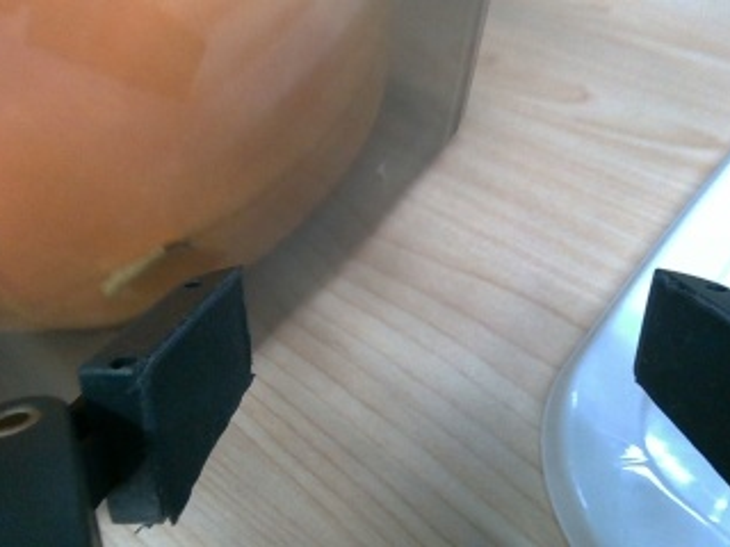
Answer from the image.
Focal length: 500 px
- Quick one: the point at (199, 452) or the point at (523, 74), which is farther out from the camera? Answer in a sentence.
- Looking at the point at (523, 74) and the point at (199, 452), the one further back is the point at (523, 74).
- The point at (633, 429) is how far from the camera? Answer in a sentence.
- From the viewpoint of this photo, the point at (633, 429) is 11.0 centimetres away.
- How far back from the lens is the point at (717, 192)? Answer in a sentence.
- Seen from the camera, the point at (717, 192) lies at a depth of 15.8 centimetres.
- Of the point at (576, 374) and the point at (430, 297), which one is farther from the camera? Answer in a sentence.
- Checking the point at (430, 297) against the point at (576, 374), the farther from the camera turns out to be the point at (430, 297).
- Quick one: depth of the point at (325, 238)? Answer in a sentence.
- From where the picture was taken, the point at (325, 238) is about 16.1 centimetres away.
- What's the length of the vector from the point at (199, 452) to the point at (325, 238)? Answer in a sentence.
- The direct distance between the point at (199, 452) and the point at (325, 238) works out to 9.3 centimetres.
